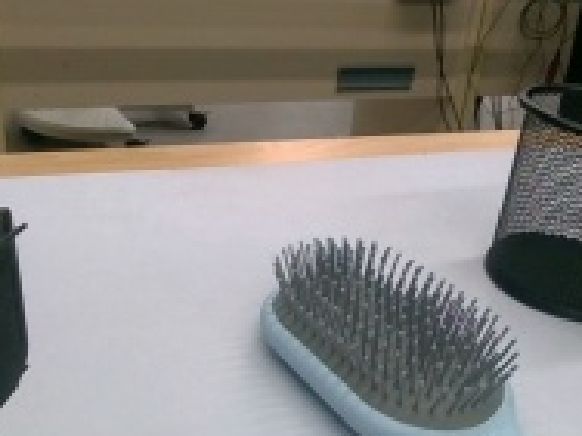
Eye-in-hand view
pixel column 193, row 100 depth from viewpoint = 1.54m
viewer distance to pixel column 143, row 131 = 2.16m
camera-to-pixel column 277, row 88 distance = 1.59m
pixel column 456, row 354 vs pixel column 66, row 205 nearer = Pixel column 456, row 354
